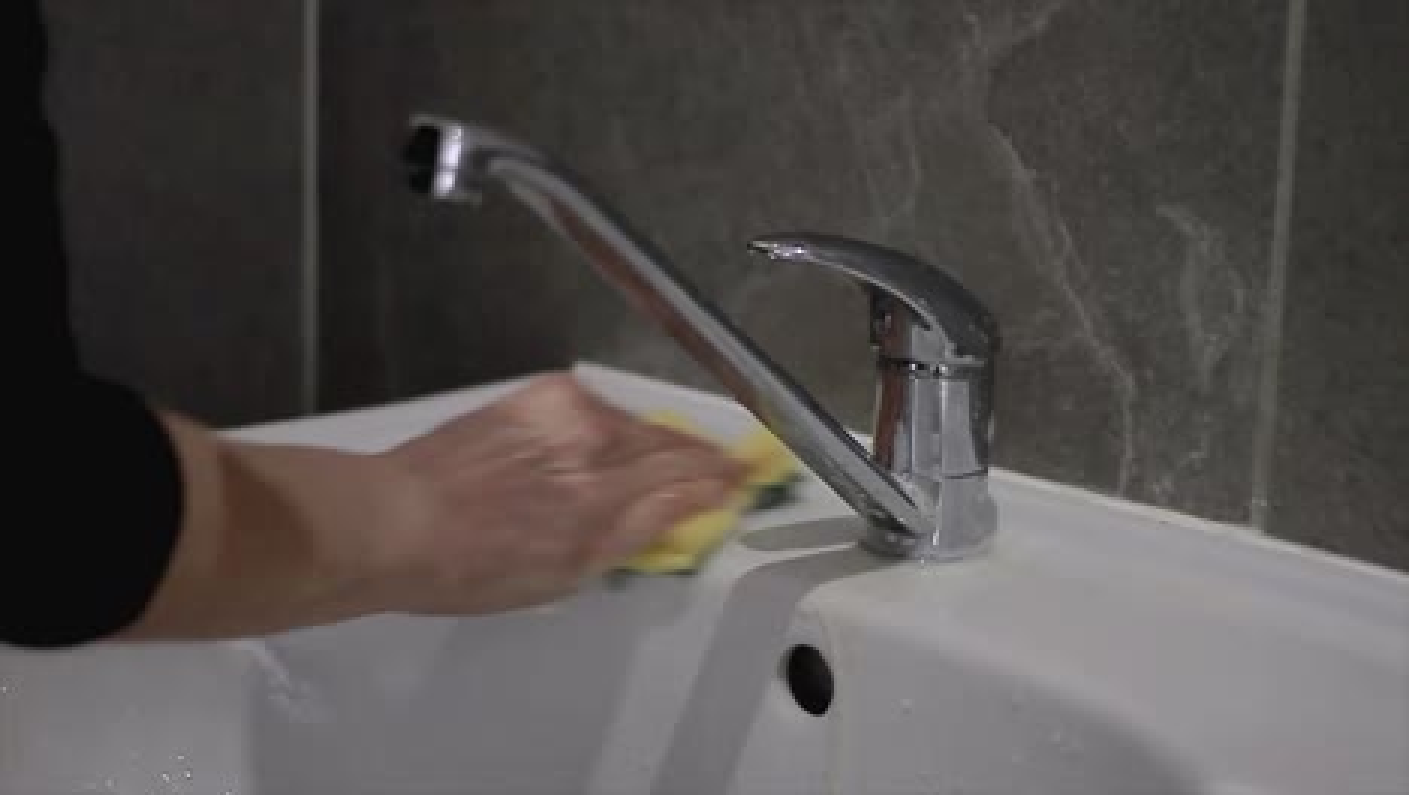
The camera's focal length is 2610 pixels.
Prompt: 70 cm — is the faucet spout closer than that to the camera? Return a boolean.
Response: false

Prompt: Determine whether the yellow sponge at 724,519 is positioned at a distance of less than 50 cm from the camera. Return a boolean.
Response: false

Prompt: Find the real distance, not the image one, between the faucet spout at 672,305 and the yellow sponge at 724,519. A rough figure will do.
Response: Looks like 11 cm.

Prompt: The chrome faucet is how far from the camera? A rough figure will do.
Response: 96 cm from the camera.

